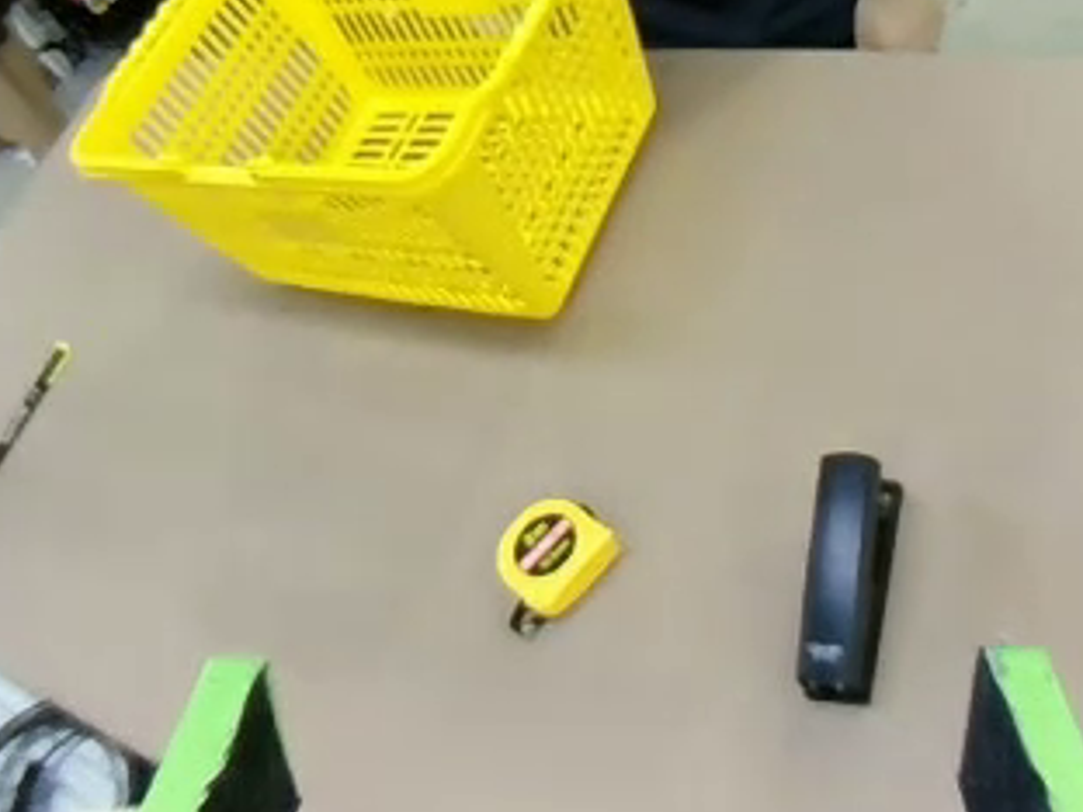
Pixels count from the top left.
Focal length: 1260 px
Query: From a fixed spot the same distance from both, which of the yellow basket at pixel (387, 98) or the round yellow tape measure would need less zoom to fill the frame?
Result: the yellow basket
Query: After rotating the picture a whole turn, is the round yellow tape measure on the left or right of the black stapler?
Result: left
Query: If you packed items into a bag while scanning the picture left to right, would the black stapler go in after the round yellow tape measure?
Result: yes
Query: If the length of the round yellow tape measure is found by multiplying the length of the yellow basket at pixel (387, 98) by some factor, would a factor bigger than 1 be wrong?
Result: yes
